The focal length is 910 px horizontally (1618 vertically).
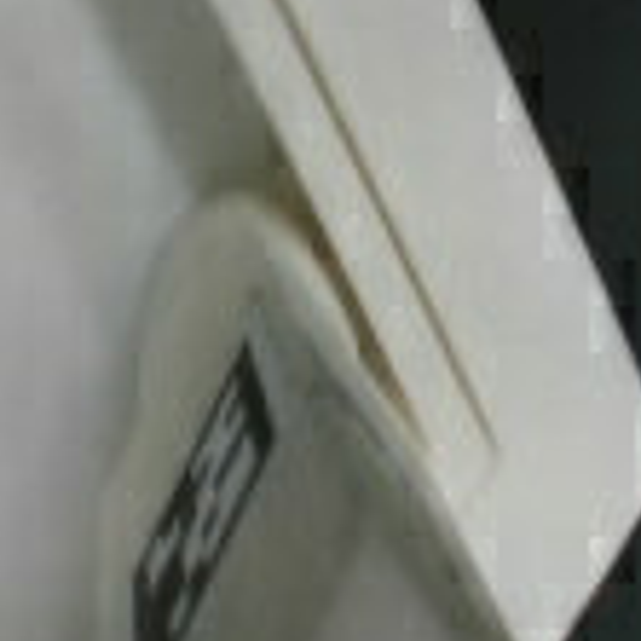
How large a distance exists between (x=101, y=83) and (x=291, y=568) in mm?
90

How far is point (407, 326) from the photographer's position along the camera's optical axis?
133 millimetres

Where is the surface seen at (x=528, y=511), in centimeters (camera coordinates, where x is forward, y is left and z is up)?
(14.1, -3.1, -1.6)

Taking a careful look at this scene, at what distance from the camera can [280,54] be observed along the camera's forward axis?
0.406 feet

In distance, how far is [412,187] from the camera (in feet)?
0.427

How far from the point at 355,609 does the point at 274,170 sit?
9.3cm

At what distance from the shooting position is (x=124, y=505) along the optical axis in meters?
0.116

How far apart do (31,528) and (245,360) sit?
0.073m

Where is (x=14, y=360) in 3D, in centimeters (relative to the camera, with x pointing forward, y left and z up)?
(15.0, 5.1, -0.4)

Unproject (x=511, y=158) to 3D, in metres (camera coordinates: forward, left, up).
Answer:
(0.132, -0.027, 0.013)

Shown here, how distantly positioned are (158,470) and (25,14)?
0.192ft

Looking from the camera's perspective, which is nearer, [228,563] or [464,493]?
[228,563]

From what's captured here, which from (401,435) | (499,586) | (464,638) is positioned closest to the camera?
(464,638)

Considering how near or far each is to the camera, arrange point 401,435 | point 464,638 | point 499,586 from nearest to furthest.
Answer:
1. point 464,638
2. point 401,435
3. point 499,586

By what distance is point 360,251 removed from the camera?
130mm

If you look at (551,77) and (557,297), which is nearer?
(557,297)

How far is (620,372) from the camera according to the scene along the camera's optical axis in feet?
0.460

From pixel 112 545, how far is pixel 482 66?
0.063 meters

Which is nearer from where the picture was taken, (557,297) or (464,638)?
(464,638)

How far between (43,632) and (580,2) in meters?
0.112

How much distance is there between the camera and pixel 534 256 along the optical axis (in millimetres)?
135

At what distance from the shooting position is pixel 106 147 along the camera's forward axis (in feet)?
0.485

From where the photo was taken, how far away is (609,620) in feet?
0.584
